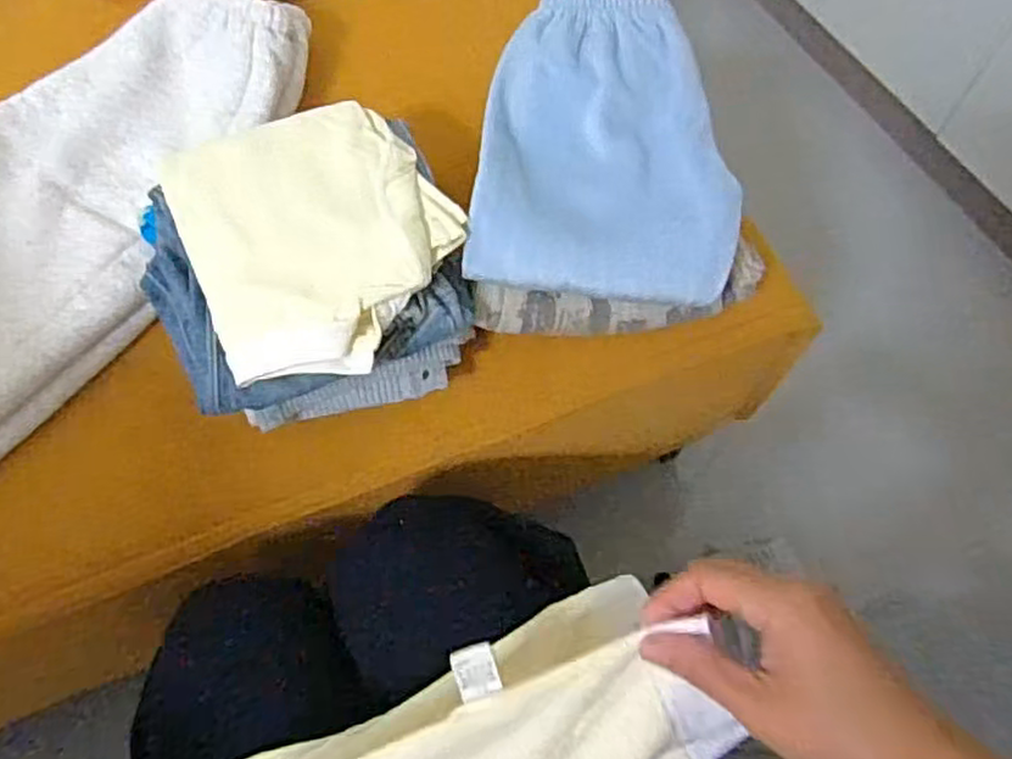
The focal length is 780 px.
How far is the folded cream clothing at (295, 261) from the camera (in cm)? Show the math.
Edge pixels: (208, 312), (466, 213)
Physical size ≈ 17.5 cm
Size in the image = √((466 - 208)² + (312 - 213)²) = 276 px
Distance = focal length × physical size / size in the image = 780 × 17.5 / 276 = 49.5 cm
